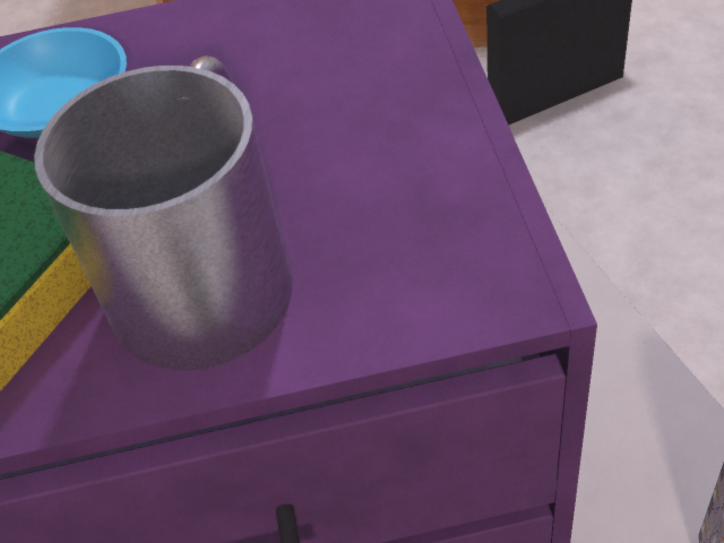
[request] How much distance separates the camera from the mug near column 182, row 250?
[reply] 35.0 cm
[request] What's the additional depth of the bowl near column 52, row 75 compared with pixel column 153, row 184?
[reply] 10.6 cm
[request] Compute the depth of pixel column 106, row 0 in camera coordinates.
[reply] 254.0 cm
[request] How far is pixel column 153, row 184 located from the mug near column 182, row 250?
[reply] 8.3 cm
